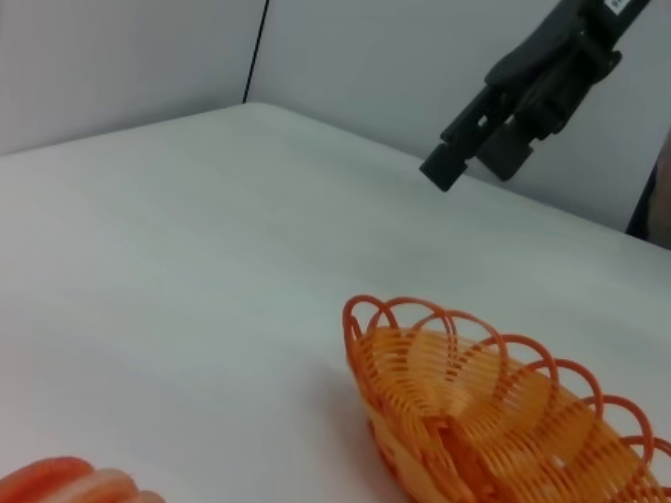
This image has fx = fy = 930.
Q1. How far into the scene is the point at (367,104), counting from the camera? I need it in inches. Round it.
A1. Around 35 in.

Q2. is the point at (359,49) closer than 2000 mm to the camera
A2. Yes.

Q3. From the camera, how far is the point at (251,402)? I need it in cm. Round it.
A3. The camera is 41 cm from the point at (251,402).

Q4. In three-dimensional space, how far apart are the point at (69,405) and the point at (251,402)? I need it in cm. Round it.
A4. That's roughly 8 cm.

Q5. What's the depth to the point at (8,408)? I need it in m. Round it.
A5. Looks like 0.35 m.

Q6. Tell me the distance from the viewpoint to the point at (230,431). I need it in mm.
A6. I'd say 381 mm.

